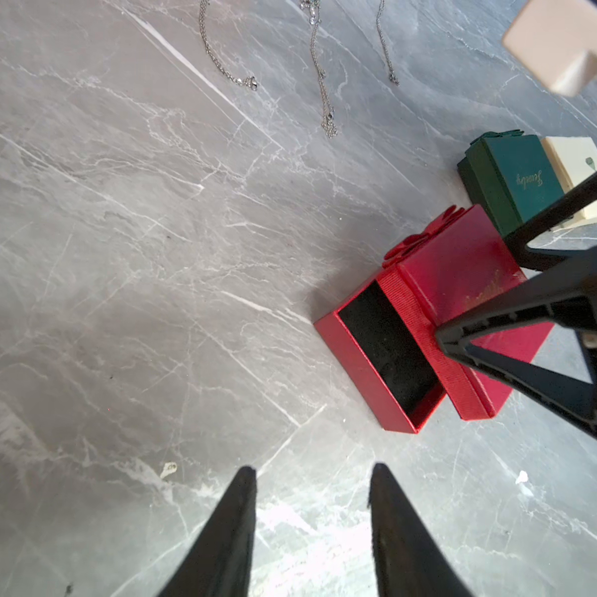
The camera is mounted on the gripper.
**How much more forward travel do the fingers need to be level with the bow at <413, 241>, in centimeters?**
11.3 centimeters

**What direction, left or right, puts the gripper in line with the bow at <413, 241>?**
right

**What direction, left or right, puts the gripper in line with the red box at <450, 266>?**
right

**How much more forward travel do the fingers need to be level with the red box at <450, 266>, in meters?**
0.102 meters

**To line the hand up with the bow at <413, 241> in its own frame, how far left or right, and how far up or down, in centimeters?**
right 5.4 centimeters and up 2.9 centimeters

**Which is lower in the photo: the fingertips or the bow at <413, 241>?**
the fingertips

